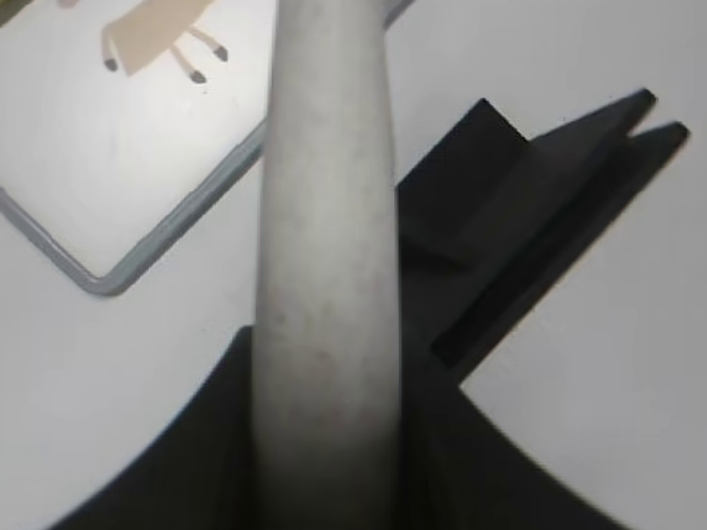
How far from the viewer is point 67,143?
316 mm

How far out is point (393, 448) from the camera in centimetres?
9.5

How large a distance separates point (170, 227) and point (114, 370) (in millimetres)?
70

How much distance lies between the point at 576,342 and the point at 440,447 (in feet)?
0.919

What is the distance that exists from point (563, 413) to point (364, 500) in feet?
0.899

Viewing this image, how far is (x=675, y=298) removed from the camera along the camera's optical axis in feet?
1.144

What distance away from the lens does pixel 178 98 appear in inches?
12.57

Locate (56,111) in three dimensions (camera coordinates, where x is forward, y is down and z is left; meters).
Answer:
(0.315, -0.068, 0.132)

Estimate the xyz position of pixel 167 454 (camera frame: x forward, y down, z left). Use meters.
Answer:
(0.082, 0.021, 0.021)

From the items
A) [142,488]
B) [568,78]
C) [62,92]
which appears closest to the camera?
[142,488]

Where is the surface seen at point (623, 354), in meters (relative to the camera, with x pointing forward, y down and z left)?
(0.347, 0.042, -0.128)

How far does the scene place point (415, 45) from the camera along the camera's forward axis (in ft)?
1.099

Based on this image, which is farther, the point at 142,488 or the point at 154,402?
the point at 154,402

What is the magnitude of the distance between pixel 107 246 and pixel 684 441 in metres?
0.284

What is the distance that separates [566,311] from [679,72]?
127 millimetres

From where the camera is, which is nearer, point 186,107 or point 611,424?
point 186,107

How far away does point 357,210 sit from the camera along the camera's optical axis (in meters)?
0.093

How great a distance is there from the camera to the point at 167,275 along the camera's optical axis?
0.327 meters

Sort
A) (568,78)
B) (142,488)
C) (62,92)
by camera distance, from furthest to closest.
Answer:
(568,78)
(62,92)
(142,488)

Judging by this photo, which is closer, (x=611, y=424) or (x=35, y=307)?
(x=35, y=307)

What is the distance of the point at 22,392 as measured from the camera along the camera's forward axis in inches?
12.66

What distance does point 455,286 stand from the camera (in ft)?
0.734

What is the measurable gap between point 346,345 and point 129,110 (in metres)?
0.260
